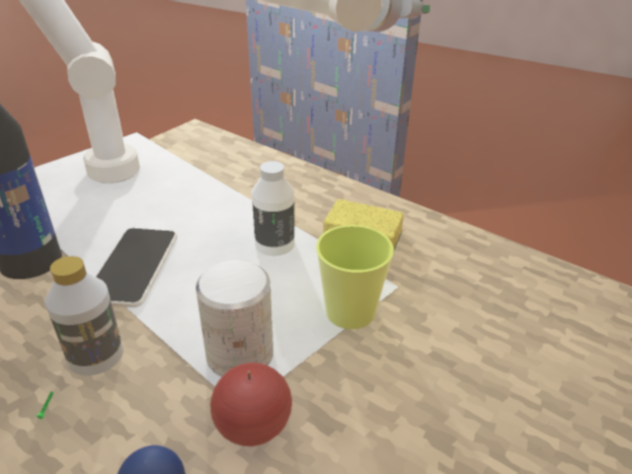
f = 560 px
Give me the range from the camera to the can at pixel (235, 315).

around 54.8 centimeters

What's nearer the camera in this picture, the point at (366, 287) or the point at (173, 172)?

the point at (366, 287)

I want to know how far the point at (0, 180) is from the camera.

around 65.8 centimeters

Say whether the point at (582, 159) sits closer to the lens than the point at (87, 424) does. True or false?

false

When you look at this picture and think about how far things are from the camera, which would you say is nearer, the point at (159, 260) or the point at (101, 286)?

the point at (101, 286)

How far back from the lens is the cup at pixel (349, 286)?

around 61.7 centimeters

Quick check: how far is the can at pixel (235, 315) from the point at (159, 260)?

around 25.0 centimeters

